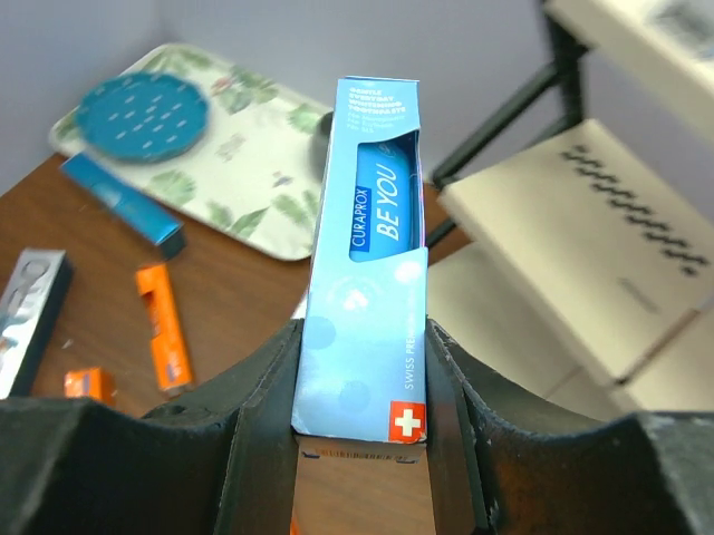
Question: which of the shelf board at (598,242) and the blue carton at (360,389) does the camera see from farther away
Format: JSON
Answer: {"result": "shelf board"}

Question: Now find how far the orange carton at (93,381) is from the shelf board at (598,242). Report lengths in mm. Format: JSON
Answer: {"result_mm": 551}

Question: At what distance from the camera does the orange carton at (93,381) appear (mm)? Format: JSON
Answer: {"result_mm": 474}

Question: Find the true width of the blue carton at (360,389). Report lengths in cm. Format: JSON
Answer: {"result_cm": 3.6}

